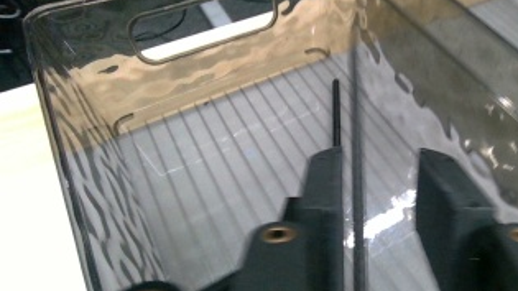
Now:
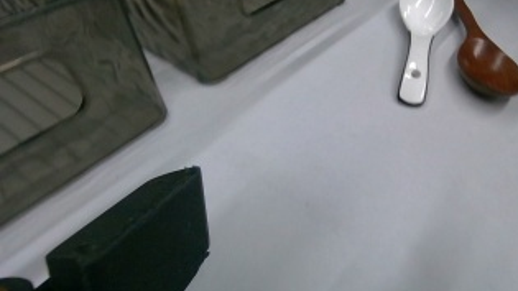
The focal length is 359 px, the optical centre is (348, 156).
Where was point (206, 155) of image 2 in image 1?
out of view
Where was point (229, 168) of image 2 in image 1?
out of view
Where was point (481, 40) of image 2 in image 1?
out of view
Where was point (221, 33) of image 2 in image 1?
out of view
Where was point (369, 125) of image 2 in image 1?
out of view
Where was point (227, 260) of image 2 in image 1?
out of view
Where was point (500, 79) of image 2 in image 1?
out of view
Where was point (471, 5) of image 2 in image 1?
out of view
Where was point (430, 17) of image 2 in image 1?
out of view
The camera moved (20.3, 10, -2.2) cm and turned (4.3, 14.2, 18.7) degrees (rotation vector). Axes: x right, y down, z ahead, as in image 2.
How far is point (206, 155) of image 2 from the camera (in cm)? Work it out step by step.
Same point in image 1: out of view, so can't triangulate
Depth ≈ 18.6 cm
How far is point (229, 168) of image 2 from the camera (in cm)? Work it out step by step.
Same point in image 1: out of view, so can't triangulate
Depth ≈ 18.2 cm
